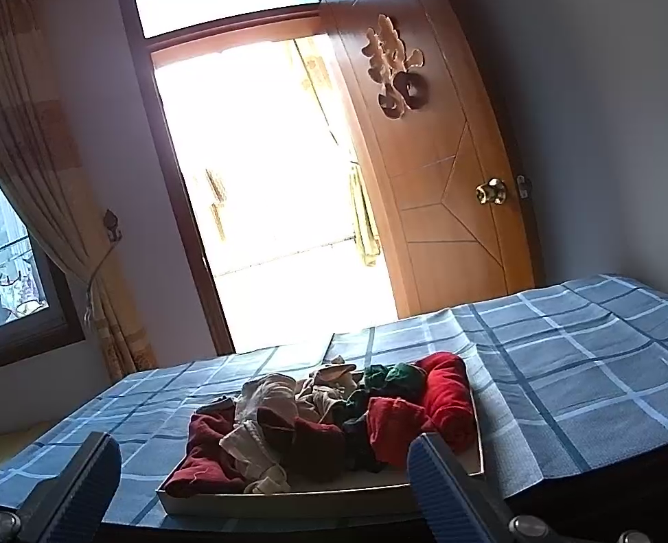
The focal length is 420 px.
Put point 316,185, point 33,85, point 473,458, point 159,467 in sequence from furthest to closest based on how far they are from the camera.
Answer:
1. point 316,185
2. point 33,85
3. point 159,467
4. point 473,458

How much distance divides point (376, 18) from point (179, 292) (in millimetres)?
1246

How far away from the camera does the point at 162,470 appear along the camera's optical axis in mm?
444

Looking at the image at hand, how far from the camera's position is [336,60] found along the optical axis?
1.646m

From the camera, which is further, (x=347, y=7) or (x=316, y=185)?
(x=316, y=185)

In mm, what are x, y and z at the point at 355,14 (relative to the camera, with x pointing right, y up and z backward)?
(119, 945, -1347)

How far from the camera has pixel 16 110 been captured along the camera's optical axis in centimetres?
123.4

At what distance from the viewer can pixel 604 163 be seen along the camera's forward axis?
0.777 metres

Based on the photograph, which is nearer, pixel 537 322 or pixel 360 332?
pixel 537 322

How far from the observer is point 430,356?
48.7 centimetres

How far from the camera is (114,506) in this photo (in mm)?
370

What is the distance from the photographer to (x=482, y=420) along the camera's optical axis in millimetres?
414

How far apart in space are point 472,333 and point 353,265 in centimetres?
247.7

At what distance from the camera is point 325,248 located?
3095 millimetres

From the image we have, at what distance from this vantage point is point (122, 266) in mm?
1482

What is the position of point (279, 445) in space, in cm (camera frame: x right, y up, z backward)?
(-5.0, -16.7, -37.8)

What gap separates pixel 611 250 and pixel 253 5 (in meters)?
1.673

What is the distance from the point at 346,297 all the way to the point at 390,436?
2.643 m

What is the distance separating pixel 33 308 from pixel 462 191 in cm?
174.3

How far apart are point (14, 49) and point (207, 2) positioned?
0.866 metres

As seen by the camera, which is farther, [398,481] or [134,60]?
[134,60]

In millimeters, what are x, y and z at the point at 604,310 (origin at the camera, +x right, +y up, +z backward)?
(458, -48, -600)

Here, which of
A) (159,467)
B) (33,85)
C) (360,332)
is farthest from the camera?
(33,85)
